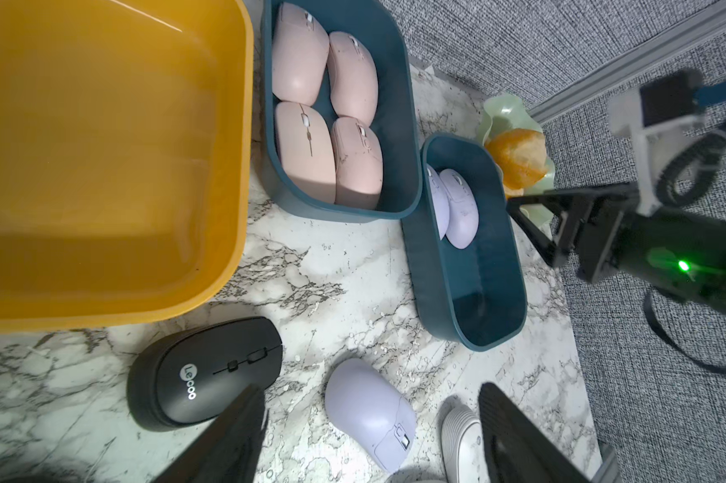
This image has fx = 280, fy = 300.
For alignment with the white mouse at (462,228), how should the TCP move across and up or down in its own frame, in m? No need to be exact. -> right: 0.13 / down: 0.07
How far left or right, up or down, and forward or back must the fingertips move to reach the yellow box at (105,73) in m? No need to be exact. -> left: 0.19 / up: 0.10 / forward: 0.17
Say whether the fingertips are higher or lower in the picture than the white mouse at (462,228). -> lower
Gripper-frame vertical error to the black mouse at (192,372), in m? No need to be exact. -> down: 0.06
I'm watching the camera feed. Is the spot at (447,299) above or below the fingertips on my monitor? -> above
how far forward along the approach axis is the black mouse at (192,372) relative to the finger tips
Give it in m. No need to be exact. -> 0.06
